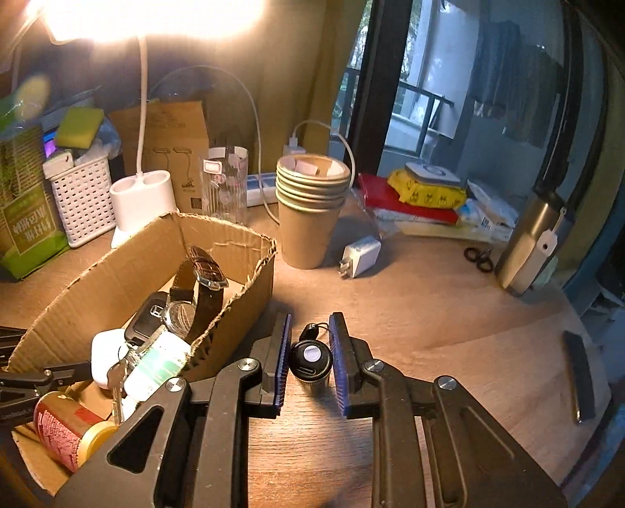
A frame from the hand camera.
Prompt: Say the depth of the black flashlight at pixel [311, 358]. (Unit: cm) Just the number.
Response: 10.4

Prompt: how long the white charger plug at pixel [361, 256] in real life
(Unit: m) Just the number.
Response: 0.057

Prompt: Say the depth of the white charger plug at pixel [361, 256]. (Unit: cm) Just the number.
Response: 25.5

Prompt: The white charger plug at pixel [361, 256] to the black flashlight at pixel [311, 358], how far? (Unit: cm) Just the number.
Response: 16.7

